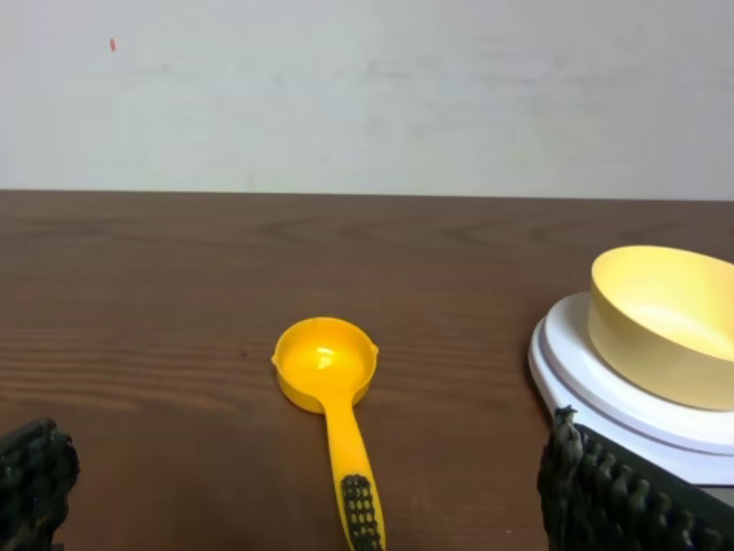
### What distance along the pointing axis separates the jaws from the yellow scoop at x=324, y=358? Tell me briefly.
Close to 21.8 cm.

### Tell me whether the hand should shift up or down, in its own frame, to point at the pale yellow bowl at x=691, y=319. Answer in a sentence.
You'd move down.

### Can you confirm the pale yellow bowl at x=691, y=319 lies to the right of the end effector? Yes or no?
Yes

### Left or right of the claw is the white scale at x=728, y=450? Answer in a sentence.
I'd say right.

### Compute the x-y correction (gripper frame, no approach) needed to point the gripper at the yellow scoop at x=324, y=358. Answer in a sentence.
It's 0.9 cm right and 13.4 cm down.

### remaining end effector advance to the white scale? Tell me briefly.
Still 12.3 cm.

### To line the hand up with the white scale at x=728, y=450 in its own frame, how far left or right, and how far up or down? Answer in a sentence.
Shift 22.1 cm right and 12.5 cm down.

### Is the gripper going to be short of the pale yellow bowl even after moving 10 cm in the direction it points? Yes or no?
Yes

